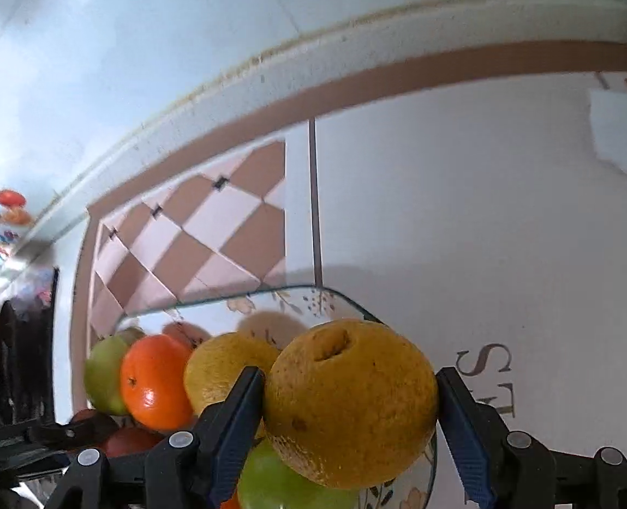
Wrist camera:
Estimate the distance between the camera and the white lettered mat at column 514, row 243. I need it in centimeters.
about 15.5 cm

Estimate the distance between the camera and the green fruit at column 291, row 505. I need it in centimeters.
about 10.4 cm

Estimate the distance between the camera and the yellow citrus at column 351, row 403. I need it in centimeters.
about 8.0 cm

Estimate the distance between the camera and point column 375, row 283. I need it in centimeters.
about 18.3 cm

